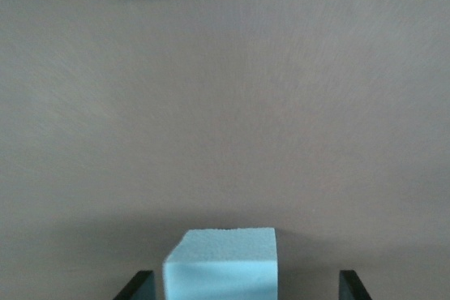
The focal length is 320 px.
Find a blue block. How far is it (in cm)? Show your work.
Location: (220, 272)
Edges: (166, 299), (276, 295)
Apparent size = √((276 − 166)² + (299 − 295)²) = 110 px
Real size ≈ 5.2 cm
Distance from the camera = focal length × real size / apparent size = 320 × 5.2 / 110 = 15.1 cm
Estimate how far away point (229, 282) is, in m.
0.15
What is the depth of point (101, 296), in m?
0.22
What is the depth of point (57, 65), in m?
0.20
